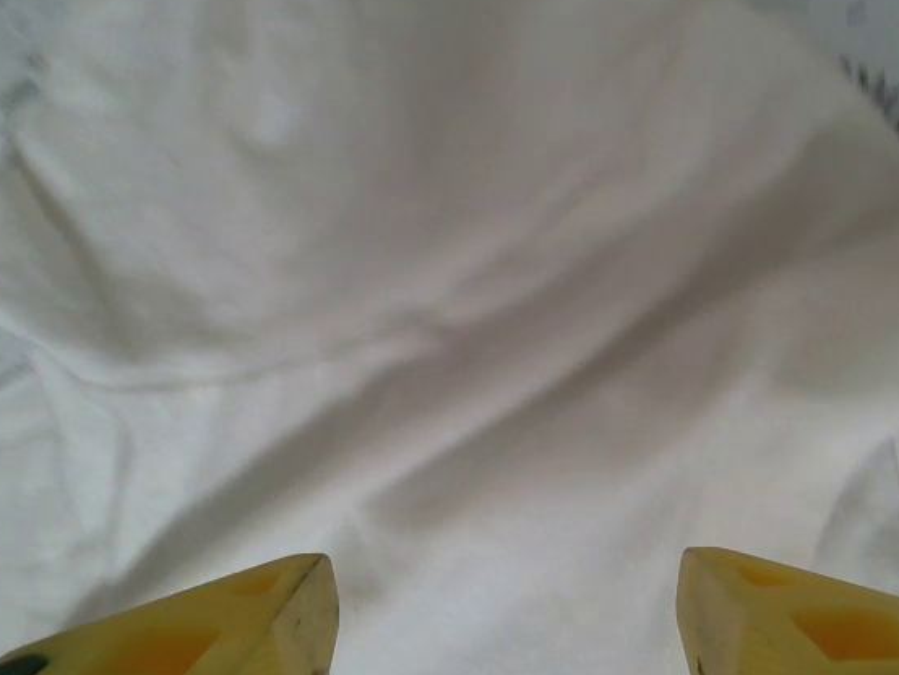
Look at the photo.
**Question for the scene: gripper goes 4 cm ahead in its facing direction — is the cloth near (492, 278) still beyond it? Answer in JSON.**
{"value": true}

